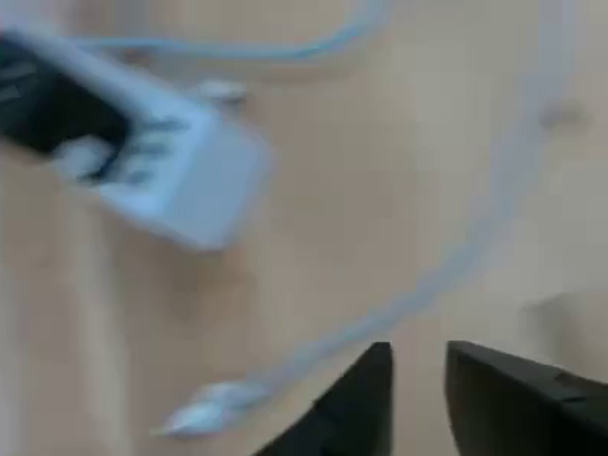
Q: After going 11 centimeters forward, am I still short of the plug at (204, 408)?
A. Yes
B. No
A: B
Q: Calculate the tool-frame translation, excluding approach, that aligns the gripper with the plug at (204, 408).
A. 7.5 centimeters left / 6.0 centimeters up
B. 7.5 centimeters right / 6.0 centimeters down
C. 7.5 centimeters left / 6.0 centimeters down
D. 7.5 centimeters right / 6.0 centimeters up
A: C
